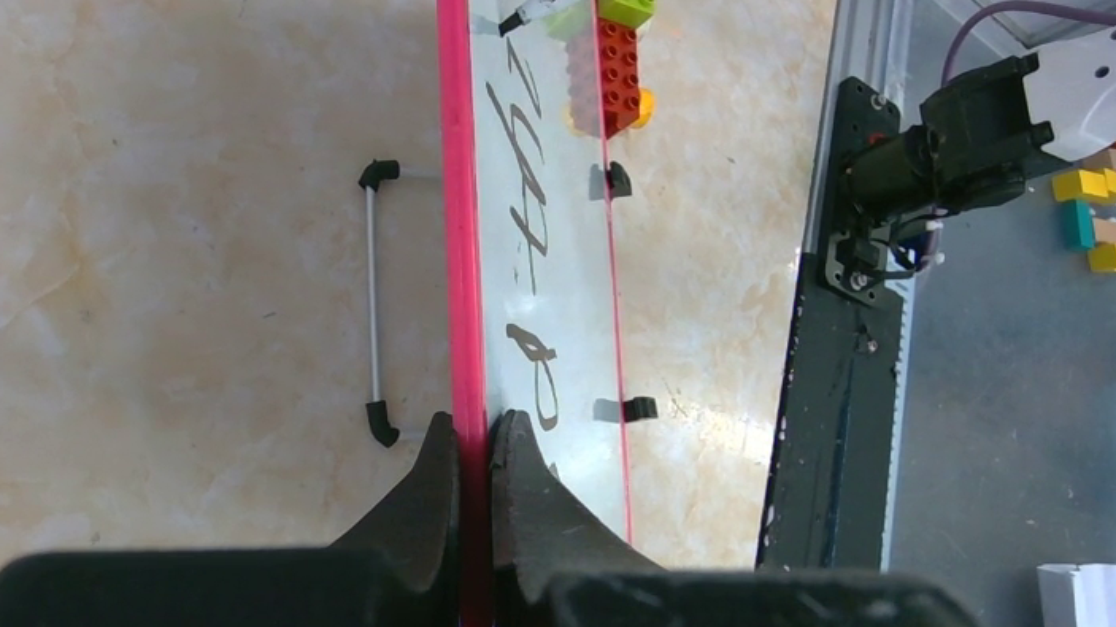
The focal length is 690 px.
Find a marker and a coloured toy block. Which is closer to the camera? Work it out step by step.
Marker: pixel (545, 5), depth: about 19.1 cm
Coloured toy block: pixel (1088, 184), depth: about 70.9 cm
Comparison: 19.1 < 70.9
Answer: marker
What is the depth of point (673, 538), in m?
0.446
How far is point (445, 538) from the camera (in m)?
0.083
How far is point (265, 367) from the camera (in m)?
0.349
